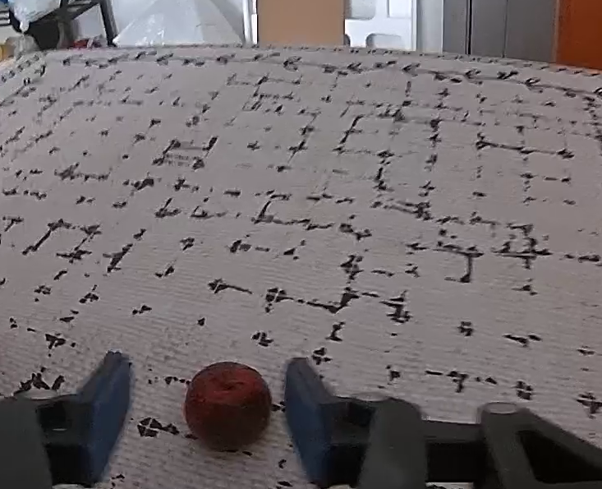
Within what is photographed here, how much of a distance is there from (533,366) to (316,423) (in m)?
0.12

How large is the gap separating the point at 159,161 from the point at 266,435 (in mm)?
172

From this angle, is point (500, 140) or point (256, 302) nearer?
point (256, 302)

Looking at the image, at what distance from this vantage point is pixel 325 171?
28.2 cm

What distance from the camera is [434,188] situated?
26.9 cm

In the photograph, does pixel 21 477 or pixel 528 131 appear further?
pixel 528 131

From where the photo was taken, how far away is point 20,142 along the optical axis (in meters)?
0.33

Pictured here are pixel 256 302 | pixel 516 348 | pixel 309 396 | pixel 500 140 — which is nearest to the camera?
pixel 309 396

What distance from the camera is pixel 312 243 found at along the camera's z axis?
0.24 metres

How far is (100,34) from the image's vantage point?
1.78m

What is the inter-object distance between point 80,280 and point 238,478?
10.8 cm

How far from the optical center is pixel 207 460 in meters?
0.17

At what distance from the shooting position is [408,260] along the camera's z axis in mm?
229

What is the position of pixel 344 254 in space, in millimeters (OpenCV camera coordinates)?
(17, 4, 235)

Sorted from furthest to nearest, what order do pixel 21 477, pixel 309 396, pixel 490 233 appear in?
pixel 490 233 → pixel 309 396 → pixel 21 477

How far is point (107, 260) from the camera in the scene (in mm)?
237

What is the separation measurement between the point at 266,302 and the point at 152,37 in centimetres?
146.9

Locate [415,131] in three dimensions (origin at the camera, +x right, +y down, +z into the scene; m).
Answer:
(0.059, -0.056, 0.304)

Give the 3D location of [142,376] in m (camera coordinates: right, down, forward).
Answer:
(-0.051, 0.044, 0.193)

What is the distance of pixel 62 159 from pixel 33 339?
13.6 cm

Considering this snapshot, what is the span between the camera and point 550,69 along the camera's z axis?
37.1 cm

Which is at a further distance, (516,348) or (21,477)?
(516,348)

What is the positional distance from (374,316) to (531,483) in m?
0.14
